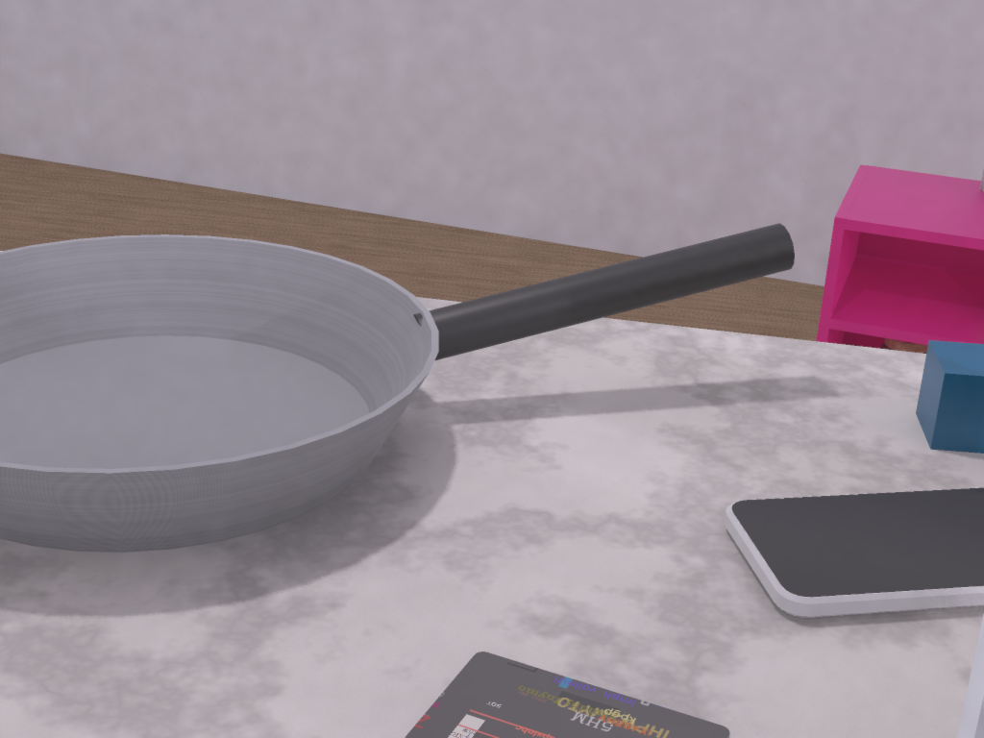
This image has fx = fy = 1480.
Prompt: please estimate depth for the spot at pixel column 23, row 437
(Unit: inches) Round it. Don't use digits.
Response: Twenty-four inches.

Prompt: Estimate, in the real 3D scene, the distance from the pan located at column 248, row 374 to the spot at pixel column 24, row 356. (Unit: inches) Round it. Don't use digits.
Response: Four inches.

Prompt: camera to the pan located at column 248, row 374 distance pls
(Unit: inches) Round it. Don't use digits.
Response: Twenty-six inches.

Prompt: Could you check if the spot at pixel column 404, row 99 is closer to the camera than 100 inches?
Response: No.

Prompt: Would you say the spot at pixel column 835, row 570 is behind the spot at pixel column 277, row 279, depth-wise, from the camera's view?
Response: No.

